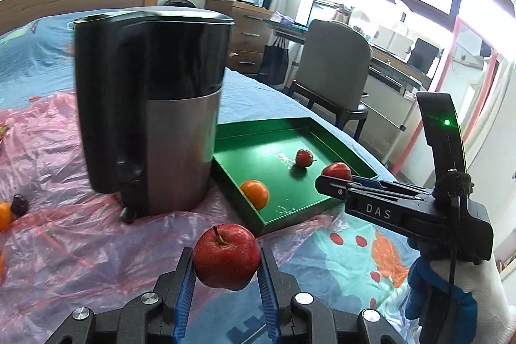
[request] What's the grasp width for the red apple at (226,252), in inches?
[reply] Approximately 1.2 inches.
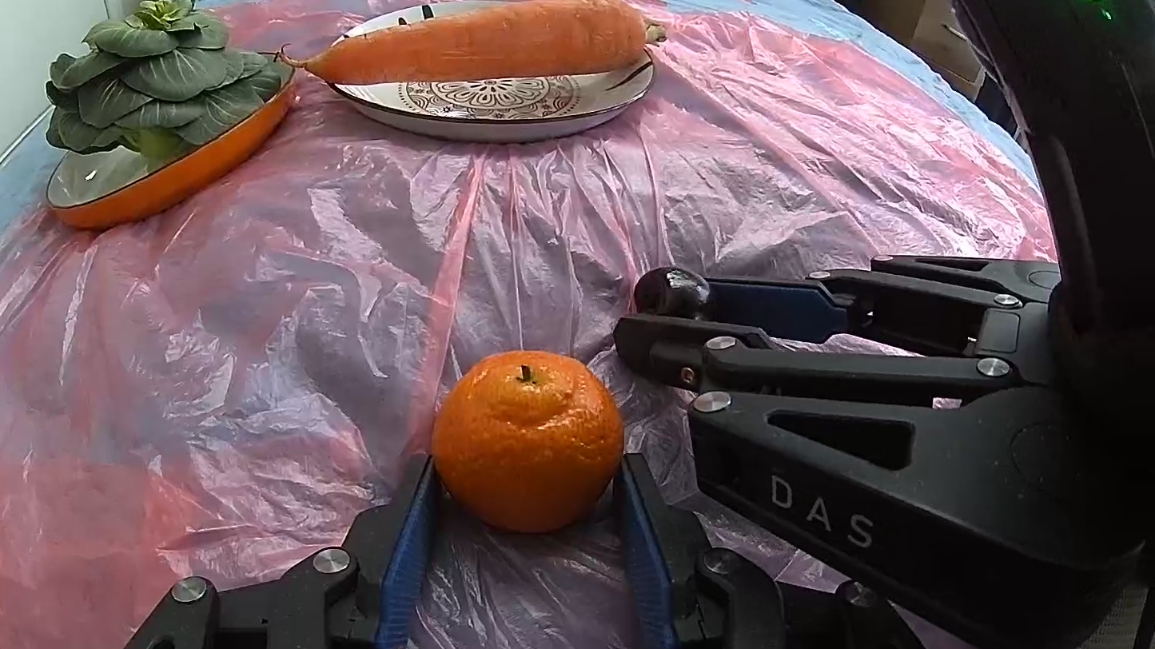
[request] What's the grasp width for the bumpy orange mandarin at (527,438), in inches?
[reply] Approximately 1.6 inches.
